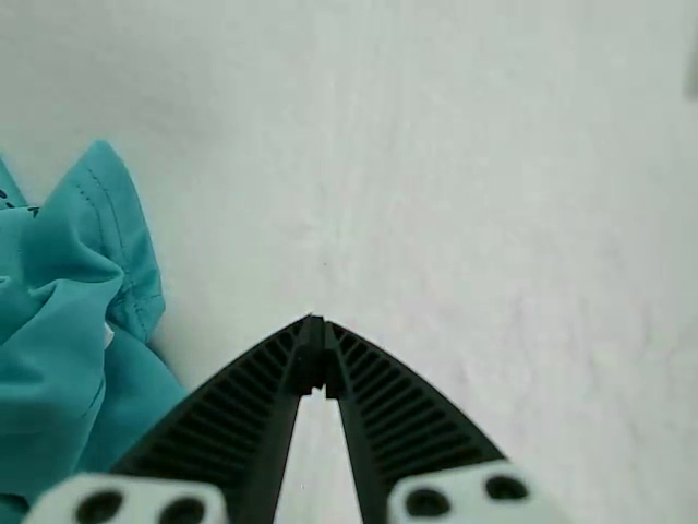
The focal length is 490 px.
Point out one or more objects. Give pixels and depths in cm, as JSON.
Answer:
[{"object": "teal shirt", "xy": [65, 307], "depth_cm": 16.3}]

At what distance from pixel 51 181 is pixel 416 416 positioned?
0.590 feet

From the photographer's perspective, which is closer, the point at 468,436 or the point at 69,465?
the point at 468,436

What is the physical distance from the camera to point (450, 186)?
19.7 cm

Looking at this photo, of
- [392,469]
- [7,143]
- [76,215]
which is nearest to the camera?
[392,469]

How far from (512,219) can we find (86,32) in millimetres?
180

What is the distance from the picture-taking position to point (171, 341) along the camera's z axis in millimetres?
213

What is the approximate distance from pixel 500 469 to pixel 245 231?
148 mm

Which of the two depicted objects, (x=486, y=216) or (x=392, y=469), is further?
(x=486, y=216)

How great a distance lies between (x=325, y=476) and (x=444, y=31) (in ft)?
0.64

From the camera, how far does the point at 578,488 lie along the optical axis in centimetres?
22.6

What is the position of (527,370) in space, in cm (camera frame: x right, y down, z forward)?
(7.7, 4.7, 21.3)

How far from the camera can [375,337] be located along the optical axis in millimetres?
212

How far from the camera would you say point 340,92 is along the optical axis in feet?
0.62

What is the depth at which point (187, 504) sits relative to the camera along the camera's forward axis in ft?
0.24

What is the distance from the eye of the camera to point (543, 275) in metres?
0.20

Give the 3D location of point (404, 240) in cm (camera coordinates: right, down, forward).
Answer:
(2.3, -0.9, 20.2)

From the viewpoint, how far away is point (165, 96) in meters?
0.19
